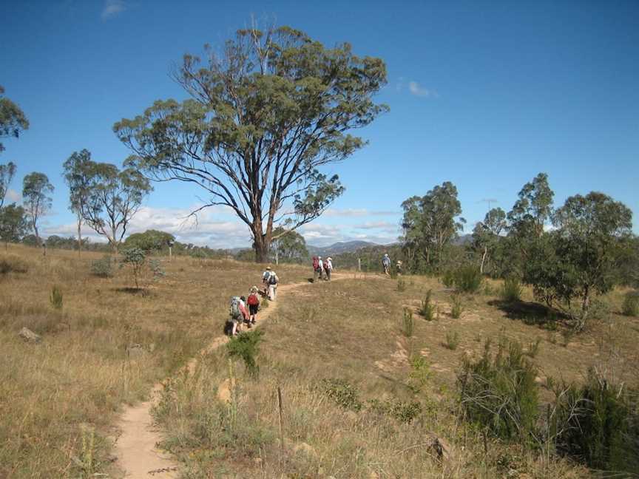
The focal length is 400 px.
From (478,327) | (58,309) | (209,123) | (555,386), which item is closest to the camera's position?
(555,386)

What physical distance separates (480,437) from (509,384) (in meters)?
1.05

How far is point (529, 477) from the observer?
16.1 ft

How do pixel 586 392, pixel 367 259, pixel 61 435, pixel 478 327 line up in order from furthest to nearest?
pixel 367 259 > pixel 478 327 > pixel 586 392 > pixel 61 435

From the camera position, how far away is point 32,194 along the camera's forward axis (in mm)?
52594

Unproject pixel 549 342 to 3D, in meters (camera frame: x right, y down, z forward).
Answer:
(8.87, 3.98, 15.63)

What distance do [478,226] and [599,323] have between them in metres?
35.8

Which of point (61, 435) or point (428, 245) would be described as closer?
point (61, 435)

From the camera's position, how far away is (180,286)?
66.5 ft

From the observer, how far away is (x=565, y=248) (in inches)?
673

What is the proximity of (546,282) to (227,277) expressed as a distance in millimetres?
16346

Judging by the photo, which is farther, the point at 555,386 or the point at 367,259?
the point at 367,259

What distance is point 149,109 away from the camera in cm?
2650

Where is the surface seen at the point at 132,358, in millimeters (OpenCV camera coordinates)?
(-4000, 2558, 8672)

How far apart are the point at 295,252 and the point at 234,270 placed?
42933mm

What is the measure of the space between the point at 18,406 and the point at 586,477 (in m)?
7.59

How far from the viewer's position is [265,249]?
31250 millimetres

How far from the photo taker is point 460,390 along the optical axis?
28.5ft

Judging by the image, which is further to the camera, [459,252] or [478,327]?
[459,252]

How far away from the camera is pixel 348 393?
7.51 metres

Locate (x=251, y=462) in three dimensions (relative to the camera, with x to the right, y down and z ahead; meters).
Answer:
(-0.76, 2.48, 4.50)

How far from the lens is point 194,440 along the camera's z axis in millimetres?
4949

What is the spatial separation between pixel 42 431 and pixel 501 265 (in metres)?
44.0
